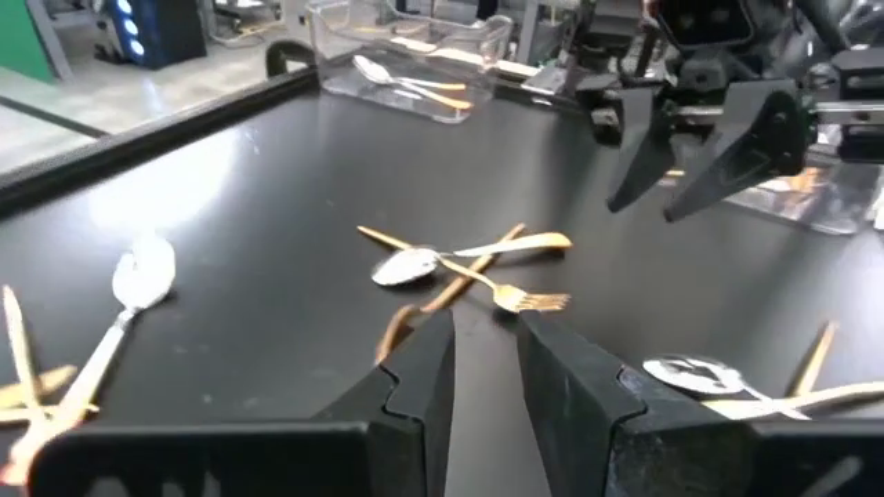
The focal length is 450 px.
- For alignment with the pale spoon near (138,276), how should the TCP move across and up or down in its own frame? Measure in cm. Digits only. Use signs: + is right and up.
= -22, -6
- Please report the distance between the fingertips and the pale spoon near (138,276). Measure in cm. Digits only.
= 30
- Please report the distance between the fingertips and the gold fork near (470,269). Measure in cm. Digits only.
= 24
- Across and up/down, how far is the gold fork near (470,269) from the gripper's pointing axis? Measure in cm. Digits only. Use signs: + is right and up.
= 1, -8
